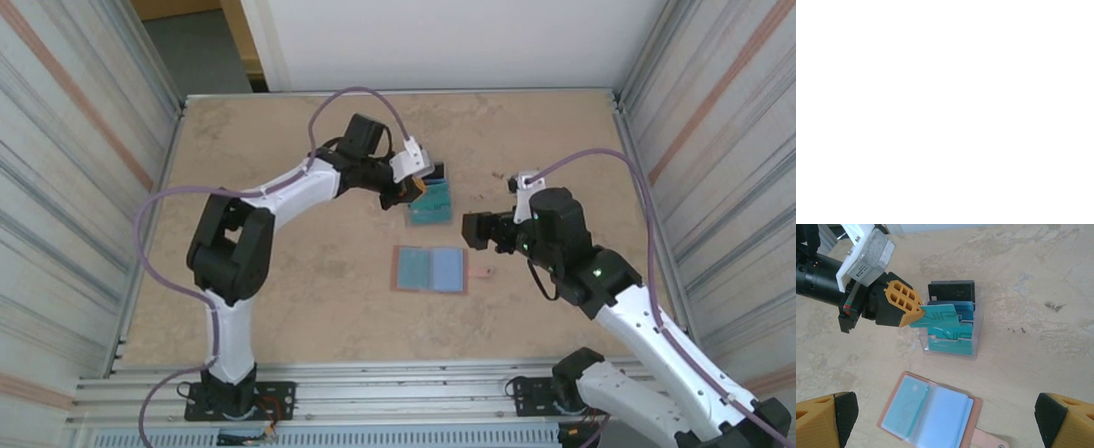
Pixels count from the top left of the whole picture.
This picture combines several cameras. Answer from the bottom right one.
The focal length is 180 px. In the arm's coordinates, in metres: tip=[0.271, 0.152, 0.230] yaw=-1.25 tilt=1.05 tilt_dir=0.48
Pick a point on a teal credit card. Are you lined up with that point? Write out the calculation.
Teal credit card: at (938, 320)
Spot straight below the gripper: (985, 433)
Offset right in the image ≈ -0.048 m
Offset up in the image ≈ 0.153 m
Image right, in the arm's axes = (cos(yaw), sin(yaw)) = (cos(-1.25), sin(-1.25)) = (0.315, -0.949)
Image up, in the arm's axes = (-sin(yaw), cos(yaw)) = (0.949, 0.315)
Move = offset right · image right + offset up · image up = -0.048 · (0.315, -0.949) + 0.153 · (0.949, 0.315) = (0.130, 0.094) m
New position = tip + move = (0.271, 0.152) + (0.130, 0.094) = (0.401, 0.246) m
Distance to move = √(0.130² + 0.094²) = 0.160 m
Lined up (within 0.02 m)? 0.160 ≥ 0.02, so no
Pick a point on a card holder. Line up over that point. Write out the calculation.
Card holder: at (931, 413)
Spot straight below the gripper: (985, 433)
Offset right in the image ≈ -0.083 m
Offset up in the image ≈ 0.030 m
Image right, in the arm's axes = (cos(yaw), sin(yaw)) = (cos(-1.25), sin(-1.25)) = (0.315, -0.949)
Image up, in the arm's axes = (-sin(yaw), cos(yaw)) = (0.949, 0.315)
Move = offset right · image right + offset up · image up = -0.083 · (0.315, -0.949) + 0.030 · (0.949, 0.315) = (0.002, 0.088) m
New position = tip + move = (0.271, 0.152) + (0.002, 0.088) = (0.273, 0.240) m
Distance to move = √(0.002² + 0.088²) = 0.088 m
Lined up before the move (within 0.02 m)? 0.088 ≥ 0.02, so no
